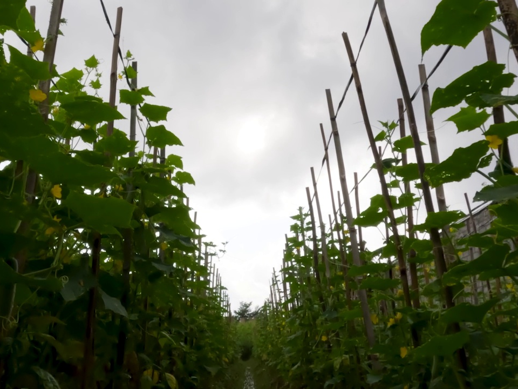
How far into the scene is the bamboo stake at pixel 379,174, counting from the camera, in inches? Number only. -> 128.9
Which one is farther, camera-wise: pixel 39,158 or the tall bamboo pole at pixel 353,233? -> tall bamboo pole at pixel 353,233
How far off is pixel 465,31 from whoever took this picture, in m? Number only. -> 1.944
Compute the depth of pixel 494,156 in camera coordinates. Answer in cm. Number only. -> 222.3
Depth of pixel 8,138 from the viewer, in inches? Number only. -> 65.0
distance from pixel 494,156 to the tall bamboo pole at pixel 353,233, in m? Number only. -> 1.869
